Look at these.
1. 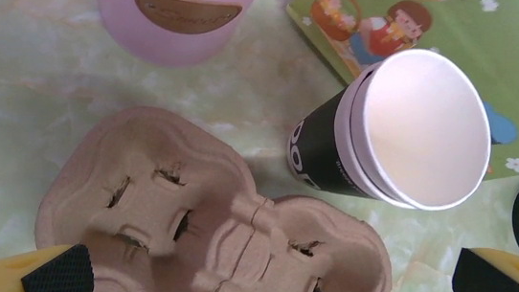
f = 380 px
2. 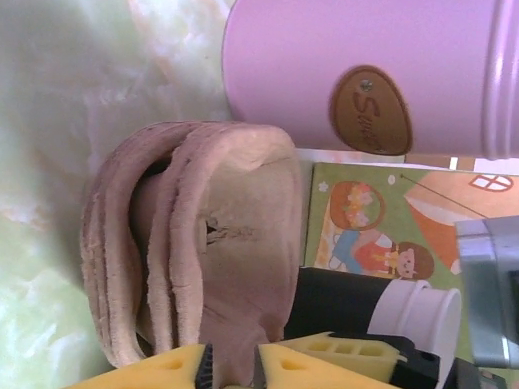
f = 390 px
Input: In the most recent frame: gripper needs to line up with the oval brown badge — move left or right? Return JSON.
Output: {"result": "right"}
